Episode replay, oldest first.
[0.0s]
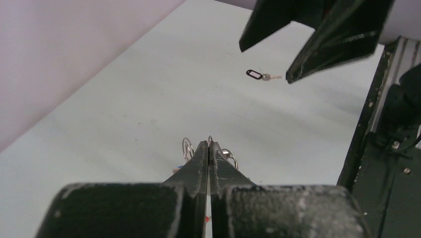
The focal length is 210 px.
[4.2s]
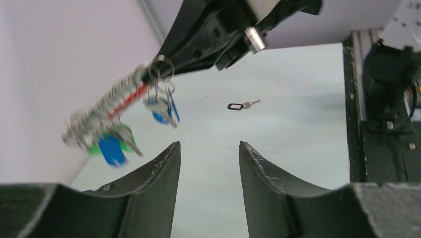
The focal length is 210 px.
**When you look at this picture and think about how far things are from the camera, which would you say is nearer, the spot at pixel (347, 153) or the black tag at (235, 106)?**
spot at pixel (347, 153)

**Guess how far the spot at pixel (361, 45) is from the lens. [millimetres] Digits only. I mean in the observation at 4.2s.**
634

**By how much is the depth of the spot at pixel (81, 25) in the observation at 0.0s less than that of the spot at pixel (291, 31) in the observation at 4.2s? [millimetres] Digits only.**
189

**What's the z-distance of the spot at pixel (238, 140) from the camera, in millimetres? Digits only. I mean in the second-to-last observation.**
490

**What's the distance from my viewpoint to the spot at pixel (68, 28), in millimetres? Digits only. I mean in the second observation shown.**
602

